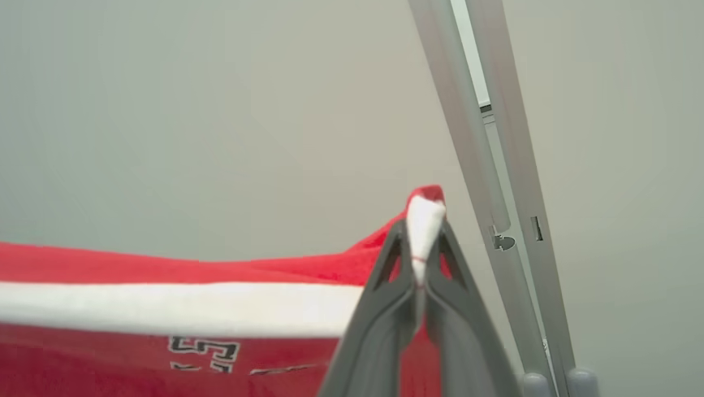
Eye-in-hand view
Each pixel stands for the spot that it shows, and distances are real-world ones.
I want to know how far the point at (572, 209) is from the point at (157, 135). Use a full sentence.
Going straight from the point at (572, 209) to the point at (157, 135) covers 52.4 centimetres.
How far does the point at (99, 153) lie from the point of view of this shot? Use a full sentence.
The camera is separated from the point at (99, 153) by 59.7 centimetres.
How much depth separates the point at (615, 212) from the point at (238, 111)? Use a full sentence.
The point at (238, 111) is more remote from the camera than the point at (615, 212) by 8.6 centimetres.
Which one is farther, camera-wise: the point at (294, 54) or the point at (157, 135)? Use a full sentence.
Comparing the point at (157, 135) and the point at (294, 54), the more distant object is the point at (157, 135).
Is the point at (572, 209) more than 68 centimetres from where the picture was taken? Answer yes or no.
no
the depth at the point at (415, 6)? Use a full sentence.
The point at (415, 6) has a depth from the camera of 38.4 centimetres.
